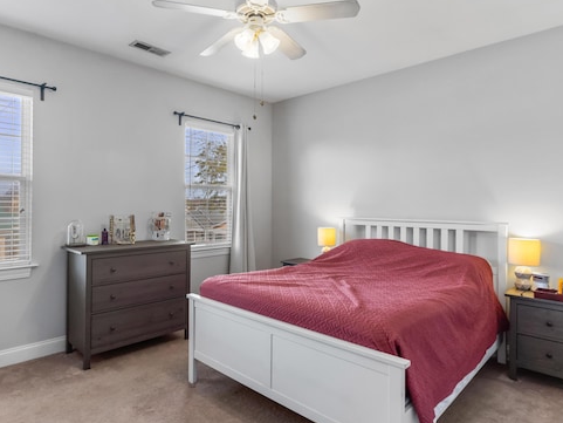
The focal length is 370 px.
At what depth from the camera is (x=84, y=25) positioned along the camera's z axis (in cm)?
289

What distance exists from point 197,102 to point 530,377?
4126mm

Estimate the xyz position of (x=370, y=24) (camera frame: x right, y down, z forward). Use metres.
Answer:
(0.70, -1.49, 2.97)

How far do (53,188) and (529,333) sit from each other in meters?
4.05

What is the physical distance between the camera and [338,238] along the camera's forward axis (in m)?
4.47

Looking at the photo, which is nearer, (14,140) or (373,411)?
(373,411)

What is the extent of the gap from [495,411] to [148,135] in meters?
3.76

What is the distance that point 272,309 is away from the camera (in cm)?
235

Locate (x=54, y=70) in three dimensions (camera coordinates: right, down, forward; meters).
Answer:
(-2.03, -1.26, 3.17)

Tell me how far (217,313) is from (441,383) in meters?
1.46

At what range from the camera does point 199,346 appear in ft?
9.19

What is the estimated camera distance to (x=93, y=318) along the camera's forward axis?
10.0ft

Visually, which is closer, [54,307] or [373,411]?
[373,411]

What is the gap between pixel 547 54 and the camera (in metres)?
3.19

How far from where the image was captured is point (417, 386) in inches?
72.0

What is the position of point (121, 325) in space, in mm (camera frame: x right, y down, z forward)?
(-1407, 988, 3223)

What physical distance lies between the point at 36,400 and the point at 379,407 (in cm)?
225

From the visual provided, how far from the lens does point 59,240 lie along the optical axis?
10.7 ft

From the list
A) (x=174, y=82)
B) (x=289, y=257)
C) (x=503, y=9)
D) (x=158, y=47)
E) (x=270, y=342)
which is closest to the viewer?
(x=270, y=342)

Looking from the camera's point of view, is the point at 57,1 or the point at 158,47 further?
the point at 158,47

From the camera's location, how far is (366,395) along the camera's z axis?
188 cm

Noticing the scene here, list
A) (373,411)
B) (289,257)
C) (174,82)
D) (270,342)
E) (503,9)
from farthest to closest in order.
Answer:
(289,257) > (174,82) > (503,9) > (270,342) > (373,411)

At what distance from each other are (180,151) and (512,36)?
3.36m
